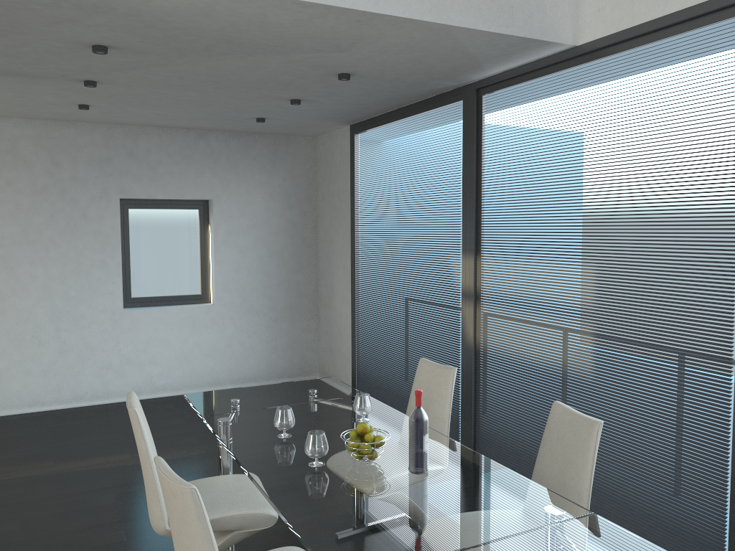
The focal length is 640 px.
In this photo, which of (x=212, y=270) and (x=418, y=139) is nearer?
(x=418, y=139)

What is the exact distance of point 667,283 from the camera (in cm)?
307

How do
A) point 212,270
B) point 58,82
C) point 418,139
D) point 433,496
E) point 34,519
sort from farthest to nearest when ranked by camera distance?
1. point 212,270
2. point 418,139
3. point 58,82
4. point 34,519
5. point 433,496

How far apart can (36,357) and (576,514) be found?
536 cm

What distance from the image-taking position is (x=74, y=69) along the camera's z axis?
13.1ft

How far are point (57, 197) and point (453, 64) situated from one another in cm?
400

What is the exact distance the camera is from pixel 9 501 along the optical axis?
3.99 meters

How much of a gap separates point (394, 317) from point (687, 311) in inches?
114

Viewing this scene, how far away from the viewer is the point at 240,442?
286cm

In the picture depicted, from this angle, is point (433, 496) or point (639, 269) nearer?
point (433, 496)

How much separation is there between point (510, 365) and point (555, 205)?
1.09 metres

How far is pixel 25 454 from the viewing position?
189 inches

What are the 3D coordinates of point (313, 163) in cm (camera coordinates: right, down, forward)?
(-60, -124, 703)

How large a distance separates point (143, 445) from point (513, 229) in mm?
2554

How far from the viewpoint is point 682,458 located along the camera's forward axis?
3.03 metres

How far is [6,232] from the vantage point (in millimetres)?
5755

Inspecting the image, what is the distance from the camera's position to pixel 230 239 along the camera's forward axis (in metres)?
6.67

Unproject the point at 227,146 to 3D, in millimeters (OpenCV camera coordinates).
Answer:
(-1447, -1335, 6596)

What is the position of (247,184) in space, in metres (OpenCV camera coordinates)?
(-1.26, -0.96, 6.71)

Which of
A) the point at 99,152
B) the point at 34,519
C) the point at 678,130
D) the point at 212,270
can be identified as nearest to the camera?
the point at 678,130

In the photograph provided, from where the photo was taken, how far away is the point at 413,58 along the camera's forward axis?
12.4 feet

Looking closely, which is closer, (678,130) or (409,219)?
(678,130)

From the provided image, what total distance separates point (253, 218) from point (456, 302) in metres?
2.91
